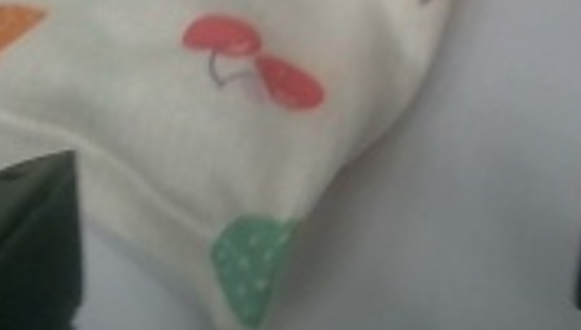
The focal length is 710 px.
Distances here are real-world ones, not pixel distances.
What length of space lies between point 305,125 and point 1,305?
7.9cm

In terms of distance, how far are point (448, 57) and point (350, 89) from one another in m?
0.031

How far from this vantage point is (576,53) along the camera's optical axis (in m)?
0.161

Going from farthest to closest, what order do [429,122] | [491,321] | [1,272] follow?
[429,122] > [491,321] > [1,272]

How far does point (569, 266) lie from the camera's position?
137 millimetres

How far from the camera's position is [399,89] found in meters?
0.156

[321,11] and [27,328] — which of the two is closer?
[27,328]

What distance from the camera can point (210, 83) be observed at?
139 millimetres

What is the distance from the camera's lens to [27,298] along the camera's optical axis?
0.254 feet

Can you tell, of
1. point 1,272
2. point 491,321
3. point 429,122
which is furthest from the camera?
point 429,122

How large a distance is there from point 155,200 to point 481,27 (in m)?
0.086

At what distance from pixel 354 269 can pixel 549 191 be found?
4.3cm

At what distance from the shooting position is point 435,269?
14.0cm

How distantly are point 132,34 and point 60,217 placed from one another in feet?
0.242

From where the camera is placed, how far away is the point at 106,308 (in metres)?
0.145

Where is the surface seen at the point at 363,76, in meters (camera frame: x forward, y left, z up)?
(0.150, -0.015, 0.019)

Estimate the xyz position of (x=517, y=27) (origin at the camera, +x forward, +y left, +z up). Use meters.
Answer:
(0.166, -0.052, 0.032)

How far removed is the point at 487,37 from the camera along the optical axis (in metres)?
0.165

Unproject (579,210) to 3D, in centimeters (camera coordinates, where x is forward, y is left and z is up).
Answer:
(14.3, -5.7, -0.9)

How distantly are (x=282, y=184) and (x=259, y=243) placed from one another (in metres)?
0.012

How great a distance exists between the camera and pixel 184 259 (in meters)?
0.136

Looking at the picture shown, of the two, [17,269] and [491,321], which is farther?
[491,321]
